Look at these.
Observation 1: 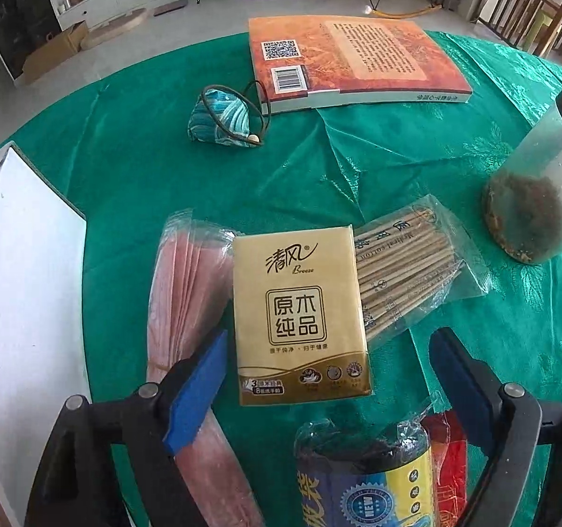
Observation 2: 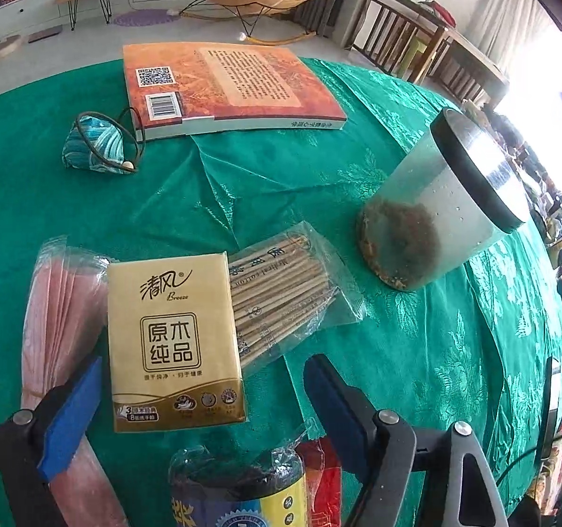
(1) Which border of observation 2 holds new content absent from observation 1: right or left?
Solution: right
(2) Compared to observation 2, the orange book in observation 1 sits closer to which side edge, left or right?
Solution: right
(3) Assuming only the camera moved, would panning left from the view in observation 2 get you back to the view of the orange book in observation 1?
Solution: yes
